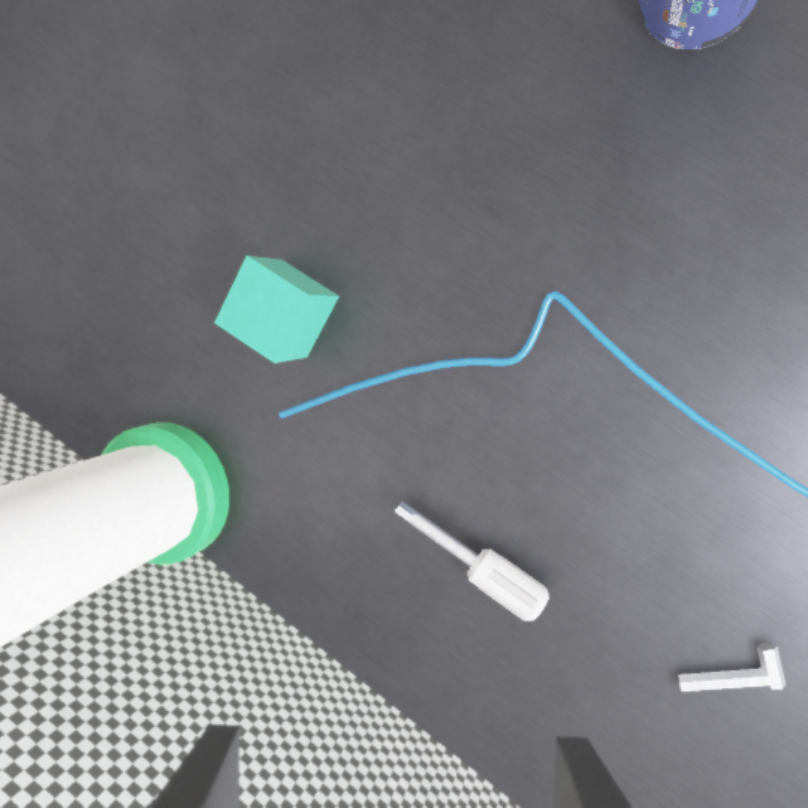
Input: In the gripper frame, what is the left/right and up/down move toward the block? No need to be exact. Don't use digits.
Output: Seven centimetres to the left, nine centimetres up.
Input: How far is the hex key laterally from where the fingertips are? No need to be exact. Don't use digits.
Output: Seventeen centimetres to the right.
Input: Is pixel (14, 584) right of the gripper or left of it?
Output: Left.
